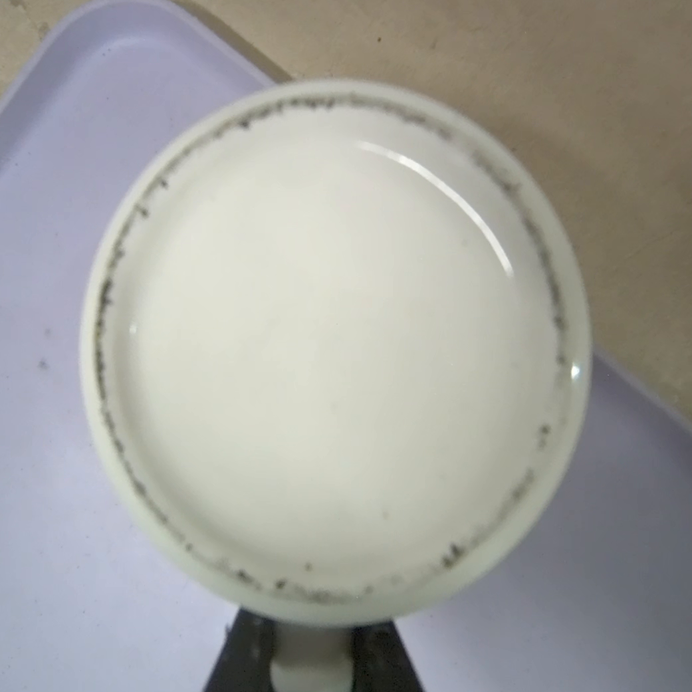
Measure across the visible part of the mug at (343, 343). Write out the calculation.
True size ~ 7.4 cm
Endpoints: (147, 535), (523, 167)
Size in the image = sqrt((523 - 147)**2 + (535 - 167)**2) = 526 px
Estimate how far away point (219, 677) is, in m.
0.063
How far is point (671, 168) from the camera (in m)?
0.143
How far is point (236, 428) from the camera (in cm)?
7.0
